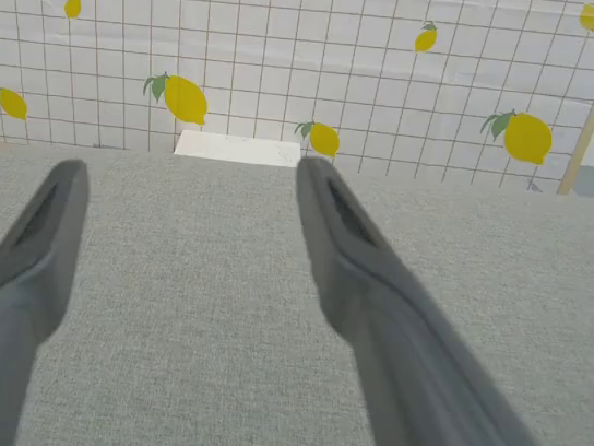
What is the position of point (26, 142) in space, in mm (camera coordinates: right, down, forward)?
(-523, -151, 954)

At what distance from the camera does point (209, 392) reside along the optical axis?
0.862 feet

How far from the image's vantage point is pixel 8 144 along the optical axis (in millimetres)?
957

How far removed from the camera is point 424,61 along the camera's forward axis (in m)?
0.905

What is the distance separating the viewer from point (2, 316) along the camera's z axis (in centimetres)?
7.1

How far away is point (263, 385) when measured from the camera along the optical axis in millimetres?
271

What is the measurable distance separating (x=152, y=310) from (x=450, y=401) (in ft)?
0.796

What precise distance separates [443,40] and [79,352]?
79.1 centimetres

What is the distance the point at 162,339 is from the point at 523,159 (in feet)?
2.866

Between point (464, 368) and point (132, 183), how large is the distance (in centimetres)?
36.1

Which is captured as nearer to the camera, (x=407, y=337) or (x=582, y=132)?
(x=407, y=337)

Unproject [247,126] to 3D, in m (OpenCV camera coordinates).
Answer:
(-0.088, -0.174, 0.958)

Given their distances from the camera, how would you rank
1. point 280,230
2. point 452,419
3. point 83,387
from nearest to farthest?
point 452,419, point 83,387, point 280,230

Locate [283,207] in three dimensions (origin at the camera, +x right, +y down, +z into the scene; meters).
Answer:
(-0.011, -0.012, 0.404)

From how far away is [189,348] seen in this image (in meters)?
0.281

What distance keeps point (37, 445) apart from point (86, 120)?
0.815 m

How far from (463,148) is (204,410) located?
83.6cm

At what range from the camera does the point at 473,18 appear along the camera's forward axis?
868 mm

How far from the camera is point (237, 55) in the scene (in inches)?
34.66

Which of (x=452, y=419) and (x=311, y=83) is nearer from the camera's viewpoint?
(x=452, y=419)

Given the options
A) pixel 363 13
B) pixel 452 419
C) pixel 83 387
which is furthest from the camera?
pixel 363 13

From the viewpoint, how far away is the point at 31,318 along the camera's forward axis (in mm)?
77

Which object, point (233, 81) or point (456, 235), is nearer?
point (456, 235)
